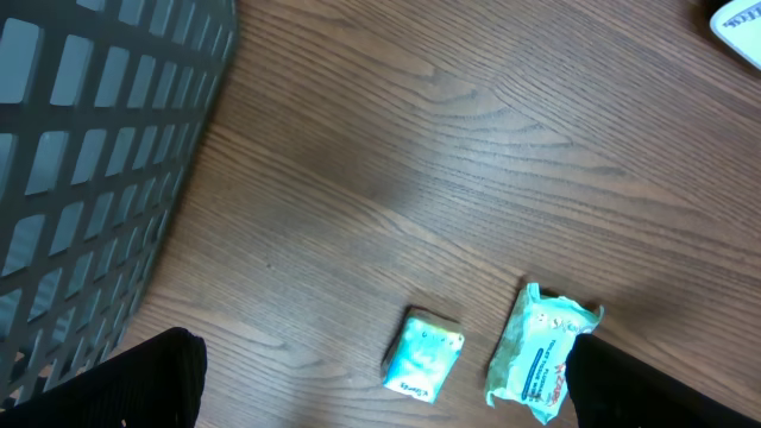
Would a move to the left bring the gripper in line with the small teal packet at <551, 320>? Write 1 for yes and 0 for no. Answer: 0
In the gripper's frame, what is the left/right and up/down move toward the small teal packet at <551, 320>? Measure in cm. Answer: 14.7 cm to the right, then 15.8 cm down
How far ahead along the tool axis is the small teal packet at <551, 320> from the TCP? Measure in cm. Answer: 19.0 cm
